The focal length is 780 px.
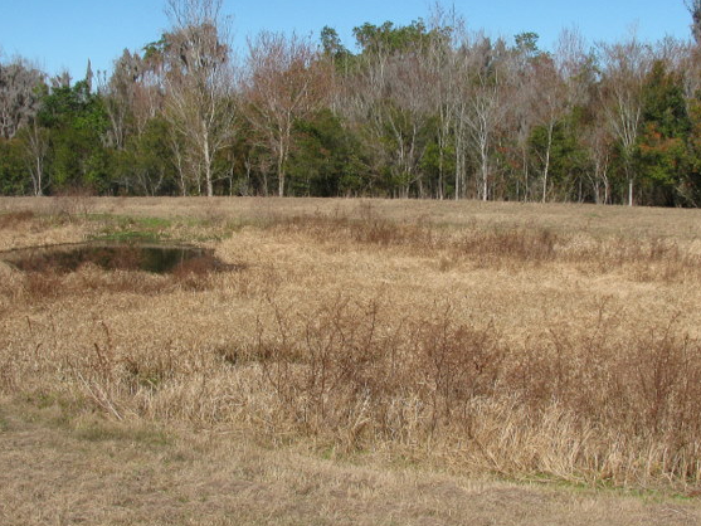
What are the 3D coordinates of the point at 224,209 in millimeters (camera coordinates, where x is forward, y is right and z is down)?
(32608, -5253, -2238)

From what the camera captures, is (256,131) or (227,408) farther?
(256,131)

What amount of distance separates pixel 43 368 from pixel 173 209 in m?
24.5

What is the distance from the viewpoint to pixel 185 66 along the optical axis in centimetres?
4344

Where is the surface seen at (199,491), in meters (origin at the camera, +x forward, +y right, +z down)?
(5.23, -1.00, 1.51)

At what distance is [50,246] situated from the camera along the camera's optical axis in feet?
82.0

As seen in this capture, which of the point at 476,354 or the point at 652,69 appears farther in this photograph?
the point at 652,69

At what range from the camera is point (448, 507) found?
201 inches

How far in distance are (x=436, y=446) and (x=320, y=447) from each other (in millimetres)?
1030

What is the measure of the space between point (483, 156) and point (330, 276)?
2860 cm

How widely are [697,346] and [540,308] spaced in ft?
12.9

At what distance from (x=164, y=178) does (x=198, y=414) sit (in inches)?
1675

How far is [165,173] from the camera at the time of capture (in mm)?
47656

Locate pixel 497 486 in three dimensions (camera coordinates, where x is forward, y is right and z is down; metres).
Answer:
(5.82, 1.09, 1.65)

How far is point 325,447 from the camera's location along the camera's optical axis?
277 inches

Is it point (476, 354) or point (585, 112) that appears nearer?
point (476, 354)

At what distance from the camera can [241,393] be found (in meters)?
8.29

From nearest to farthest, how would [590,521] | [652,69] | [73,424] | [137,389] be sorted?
[590,521] → [73,424] → [137,389] → [652,69]

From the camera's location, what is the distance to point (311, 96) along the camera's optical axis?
4512 centimetres

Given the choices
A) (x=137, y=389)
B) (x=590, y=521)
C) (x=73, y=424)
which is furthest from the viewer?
(x=137, y=389)

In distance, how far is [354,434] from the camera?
7.34 meters

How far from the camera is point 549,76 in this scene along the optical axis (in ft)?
167

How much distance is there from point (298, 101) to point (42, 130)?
17090mm
